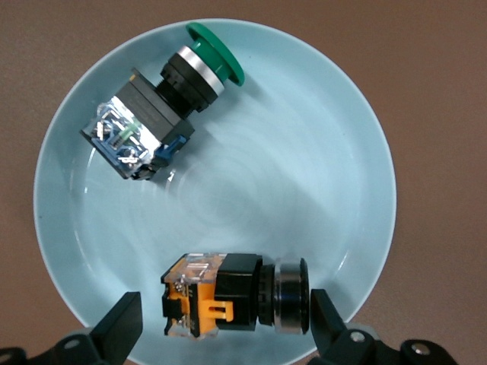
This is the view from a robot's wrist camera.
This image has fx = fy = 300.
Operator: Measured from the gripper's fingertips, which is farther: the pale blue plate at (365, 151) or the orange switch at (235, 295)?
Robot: the pale blue plate
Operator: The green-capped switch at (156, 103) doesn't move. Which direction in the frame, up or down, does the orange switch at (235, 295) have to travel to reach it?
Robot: up
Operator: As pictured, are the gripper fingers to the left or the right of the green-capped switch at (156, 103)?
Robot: right
